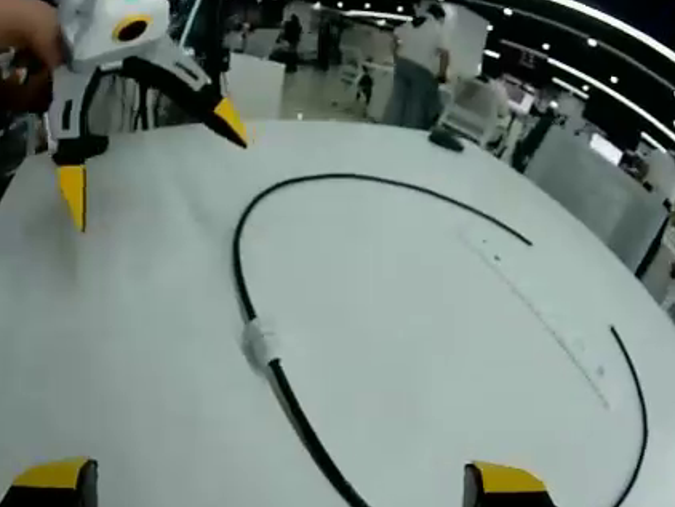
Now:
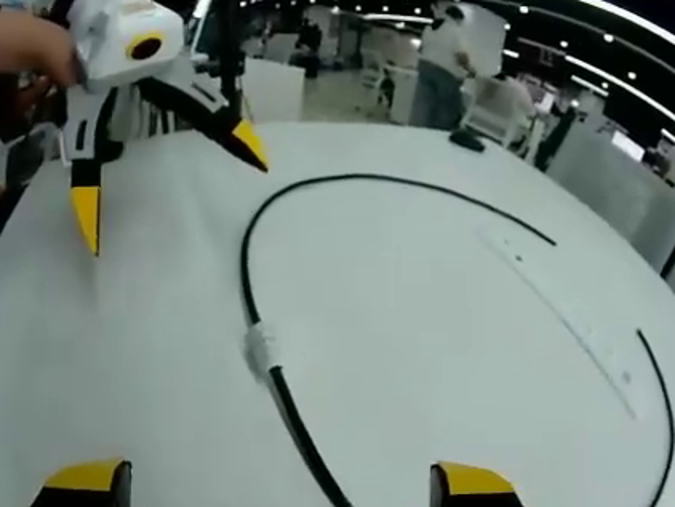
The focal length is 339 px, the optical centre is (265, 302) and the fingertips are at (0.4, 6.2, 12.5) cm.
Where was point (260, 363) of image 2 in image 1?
[259, 356]
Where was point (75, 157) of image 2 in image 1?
[62, 137]
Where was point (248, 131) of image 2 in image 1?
[229, 110]
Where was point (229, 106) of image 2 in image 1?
[211, 84]
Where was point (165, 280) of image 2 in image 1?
[158, 275]
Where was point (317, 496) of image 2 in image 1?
[323, 487]
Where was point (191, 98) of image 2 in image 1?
[174, 76]
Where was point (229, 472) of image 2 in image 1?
[234, 465]
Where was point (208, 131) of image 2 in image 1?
[191, 109]
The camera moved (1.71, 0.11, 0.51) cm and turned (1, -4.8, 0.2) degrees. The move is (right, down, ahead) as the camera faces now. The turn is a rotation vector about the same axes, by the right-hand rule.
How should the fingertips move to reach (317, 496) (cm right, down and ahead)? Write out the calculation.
In image 1: (323, 487)
Lens distortion: noticeable, but triangulation still works here
Without the rotation = (323, 487) rotated by (-1, 4.8, -0.2) degrees = (354, 498)
Disparity in x = 354 − 317 = 37 px
Pixels from centre = 354 − 265 = 89 px
Depth = (focal length × move right − pixels from centre × move ahead) ÷ disparity = (339 × 1.71 − 89 × 0.51) ÷ 37 = (579.69 − 45.39) ÷ 37 = 534.3 ÷ 37 = 14.4 cm
Right of the camera ≈ 2.5 cm
Down from the camera ≈ 9.4 cm
From the fingertips = (right, down, depth) − fingertips = (2.5, 9.4, 14.4) − (0.4, 6.2, 12.5) = (2.1, 3.2, 1.9) cm
If I closed now, would that point be between the fingertips? no
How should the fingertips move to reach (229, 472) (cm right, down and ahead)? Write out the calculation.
In image 1: (234, 465)
Lens distortion: noticeable, but triangulation still works here
Without the rotation = (234, 465) rotated by (-1, 4.8, -0.2) degrees = (263, 472)
Disparity in x = 263 − 229 = 34 px
Pixels from centre = 263 − 265 = -2 px
Depth = (focal length × move right − pixels from centre × move ahead) ÷ disparity = (339 × 1.71 − (-2) × 0.51) ÷ 34 = (579.69 − (-1.02)) ÷ 34 = 580.71 ÷ 34 = 17.1 cm
Right of the camera ≈ -2.0 cm
Down from the camera ≈ 9.5 cm
From the fingertips = (right, down, depth) − fingertips = (-2.0, 9.5, 17.1) − (0.4, 6.2, 12.5) = (-2.4, 3.3, 4.6) cm
If I closed now, would that point be between the fingertips? no
